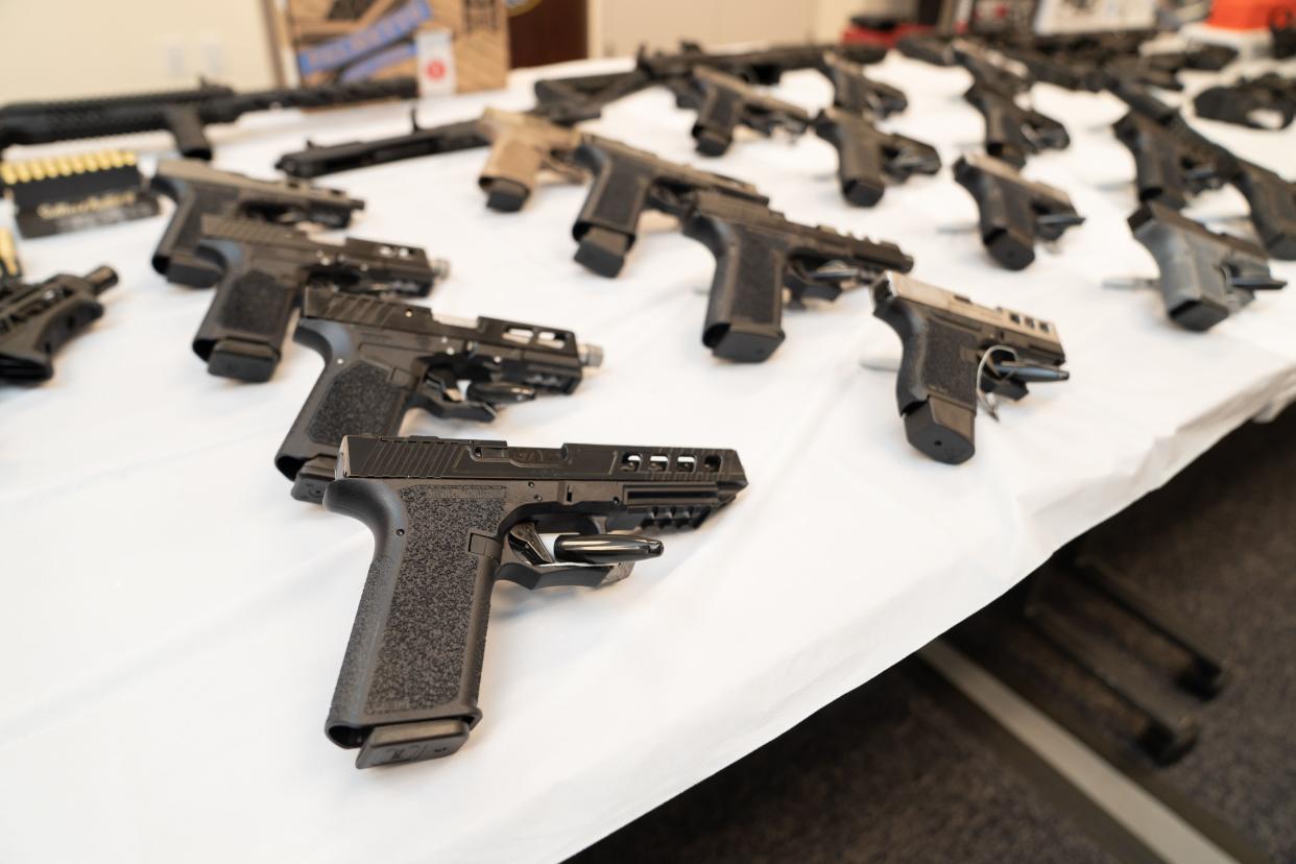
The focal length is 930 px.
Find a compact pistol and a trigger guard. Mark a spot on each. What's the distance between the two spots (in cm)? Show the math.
Compact pistol: pixel (476, 548), depth ~ 38.6 cm
Trigger guard: pixel (546, 568), depth ~ 40.1 cm
Offset in the image plane ~ 2.9 cm
Depth offset = 40.1 - 38.6 = 1.5 cm
Distance = sqrt(offset in the image plane**2 + depth offset**2) = sqrt(2.9**2 + 1.5**2) = 3.3 cm
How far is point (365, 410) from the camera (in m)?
0.472
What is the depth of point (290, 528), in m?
0.449
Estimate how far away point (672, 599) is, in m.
0.422
